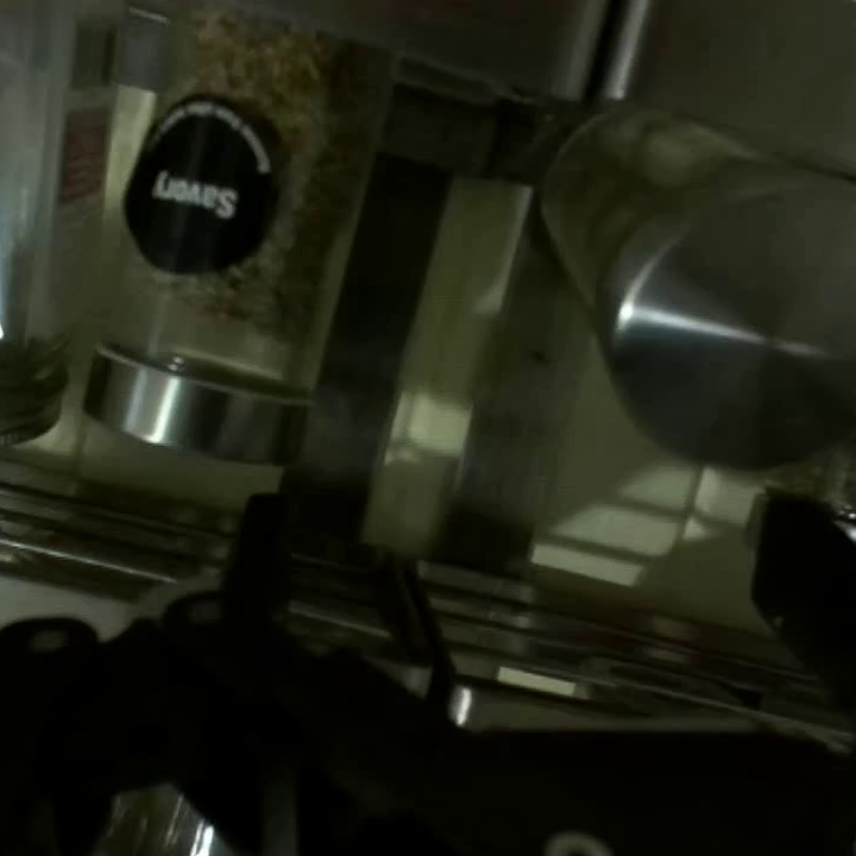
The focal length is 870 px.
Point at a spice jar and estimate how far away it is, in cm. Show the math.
Pixel: (245, 188)
Edge pixels: (124, 207), (342, 263)
Apparent size = √((342 − 124)² + (263 − 207)²) = 225 px
Physical size ≈ 4.2 cm
Depth = focal length × physical size / apparent size = 870 × 4.2 / 225 = 16.2 cm
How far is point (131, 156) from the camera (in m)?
0.219
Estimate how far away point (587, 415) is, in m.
0.239
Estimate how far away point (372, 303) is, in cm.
23.3
